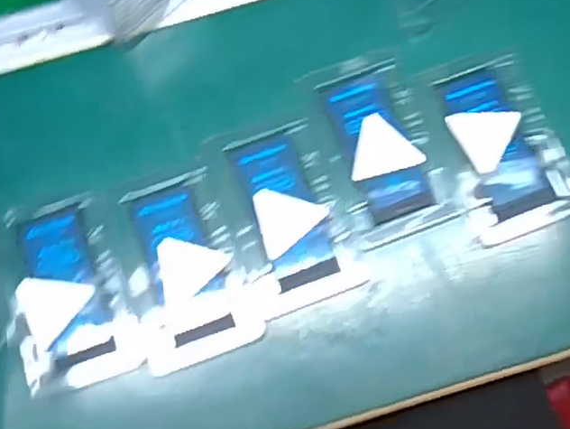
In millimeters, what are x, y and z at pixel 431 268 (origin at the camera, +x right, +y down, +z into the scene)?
(98, 36, 434)

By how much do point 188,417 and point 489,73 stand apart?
0.305m

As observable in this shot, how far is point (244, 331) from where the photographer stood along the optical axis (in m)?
0.417

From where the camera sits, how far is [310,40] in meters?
0.458

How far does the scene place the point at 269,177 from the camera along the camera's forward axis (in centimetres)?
43.7

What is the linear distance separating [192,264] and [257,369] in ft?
0.261

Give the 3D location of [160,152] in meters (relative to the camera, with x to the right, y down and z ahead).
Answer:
(-0.085, -0.043, 0.445)

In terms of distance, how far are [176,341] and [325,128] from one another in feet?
0.566

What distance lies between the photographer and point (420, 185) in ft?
1.439

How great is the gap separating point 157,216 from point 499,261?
227 millimetres

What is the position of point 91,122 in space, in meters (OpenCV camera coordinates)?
(-0.138, -0.065, 0.461)

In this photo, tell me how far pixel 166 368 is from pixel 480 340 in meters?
0.204

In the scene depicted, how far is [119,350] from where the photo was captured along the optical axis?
417 mm

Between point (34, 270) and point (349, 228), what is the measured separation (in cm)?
20.9

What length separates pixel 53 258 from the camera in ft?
1.403

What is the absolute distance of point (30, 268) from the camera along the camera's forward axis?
0.426 m

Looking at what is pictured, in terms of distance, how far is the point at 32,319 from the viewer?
1.381 feet

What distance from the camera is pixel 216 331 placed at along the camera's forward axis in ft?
1.369
